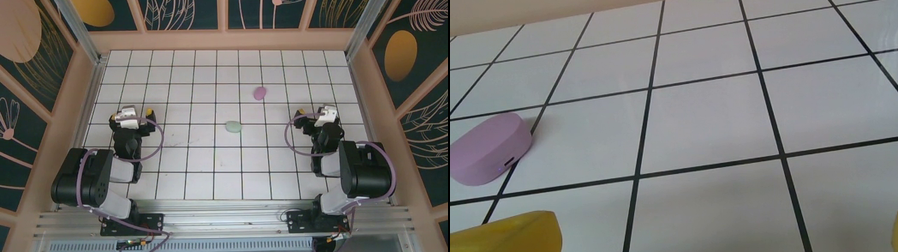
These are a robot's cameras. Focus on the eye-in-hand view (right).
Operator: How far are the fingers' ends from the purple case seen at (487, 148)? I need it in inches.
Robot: Estimated at 8.7 inches.
